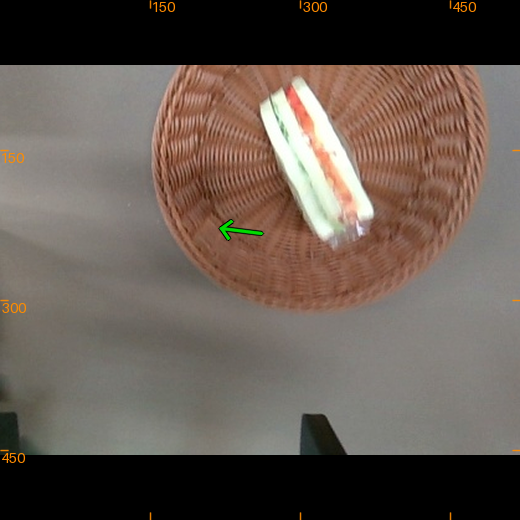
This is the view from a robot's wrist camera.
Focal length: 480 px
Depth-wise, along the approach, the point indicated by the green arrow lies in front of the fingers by 14in.
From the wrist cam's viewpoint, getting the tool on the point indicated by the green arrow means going up.
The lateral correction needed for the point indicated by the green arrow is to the right.
